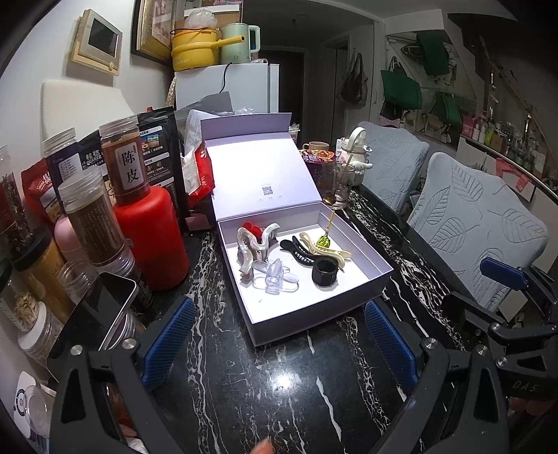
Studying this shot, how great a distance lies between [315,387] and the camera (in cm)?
20.7

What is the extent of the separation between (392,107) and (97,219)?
2.185 metres

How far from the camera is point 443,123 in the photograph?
161.9 centimetres

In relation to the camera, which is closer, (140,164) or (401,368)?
(401,368)

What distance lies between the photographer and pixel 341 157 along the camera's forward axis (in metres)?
0.617

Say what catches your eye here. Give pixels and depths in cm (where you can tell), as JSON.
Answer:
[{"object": "black long clip", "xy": [300, 253], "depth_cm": 37.2}, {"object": "phone", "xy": [94, 318]}, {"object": "glass", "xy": [337, 189]}, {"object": "green-headed pin", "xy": [324, 239], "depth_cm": 39.1}, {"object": "red bottle", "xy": [153, 238], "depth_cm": 26.5}, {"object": "clear clip", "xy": [276, 276]}]

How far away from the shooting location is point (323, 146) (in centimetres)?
81.7

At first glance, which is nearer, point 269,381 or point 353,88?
point 269,381

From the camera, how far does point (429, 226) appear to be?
514 mm

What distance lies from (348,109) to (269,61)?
6.258ft

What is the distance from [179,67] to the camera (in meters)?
0.681

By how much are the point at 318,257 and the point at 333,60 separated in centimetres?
336.5

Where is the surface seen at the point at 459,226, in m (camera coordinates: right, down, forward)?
(0.502, -0.026, 0.431)

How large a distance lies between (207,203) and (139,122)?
0.217m

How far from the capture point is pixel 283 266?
1.209 ft

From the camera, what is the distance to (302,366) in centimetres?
23.1

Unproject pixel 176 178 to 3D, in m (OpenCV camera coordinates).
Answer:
(-0.196, -0.112, 0.373)

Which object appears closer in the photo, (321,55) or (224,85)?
(224,85)
